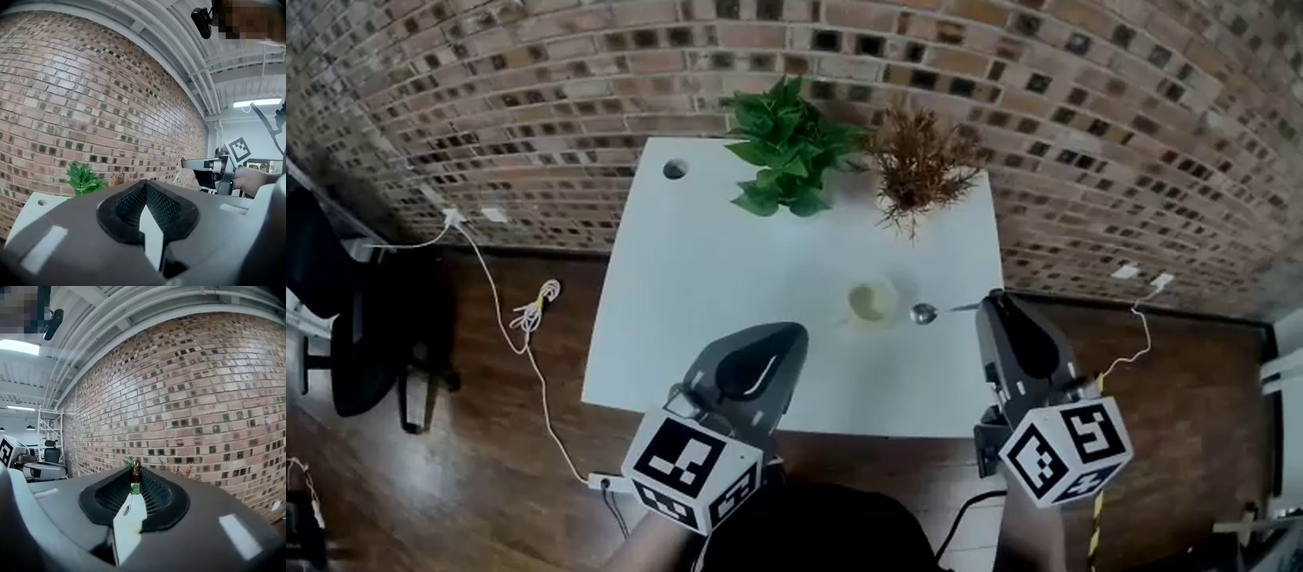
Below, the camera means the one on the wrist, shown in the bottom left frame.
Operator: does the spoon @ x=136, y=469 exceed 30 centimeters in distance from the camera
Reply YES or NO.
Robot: NO
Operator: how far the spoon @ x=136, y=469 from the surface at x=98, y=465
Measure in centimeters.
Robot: About 101.5 centimeters, straight-line.
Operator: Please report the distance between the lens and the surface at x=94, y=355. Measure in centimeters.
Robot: Somewhere near 104.4 centimeters.
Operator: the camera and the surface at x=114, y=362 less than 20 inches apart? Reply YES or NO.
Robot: NO
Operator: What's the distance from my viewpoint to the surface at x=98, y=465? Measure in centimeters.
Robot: Around 88.5 centimeters.
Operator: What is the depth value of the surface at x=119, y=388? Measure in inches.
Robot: It's 29.7 inches away.
